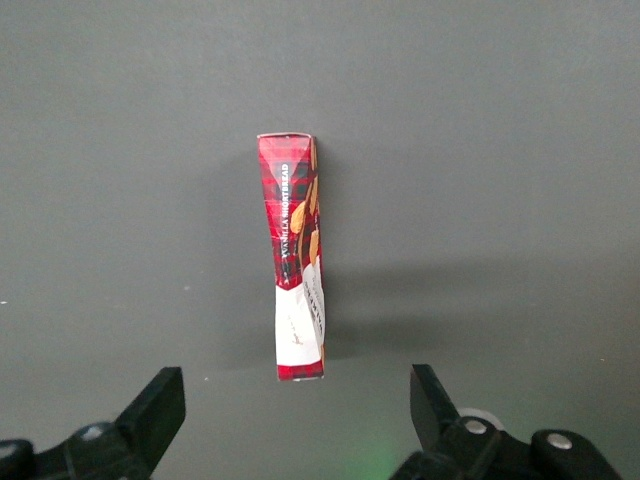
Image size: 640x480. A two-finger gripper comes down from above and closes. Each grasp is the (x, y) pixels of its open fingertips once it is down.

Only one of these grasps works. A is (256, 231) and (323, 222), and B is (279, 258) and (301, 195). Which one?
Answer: A

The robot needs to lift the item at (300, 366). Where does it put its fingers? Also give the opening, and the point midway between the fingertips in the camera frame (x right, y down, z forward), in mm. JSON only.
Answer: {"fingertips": [[250, 254], [326, 255]], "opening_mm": 66, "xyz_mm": [-30, 9, 338]}

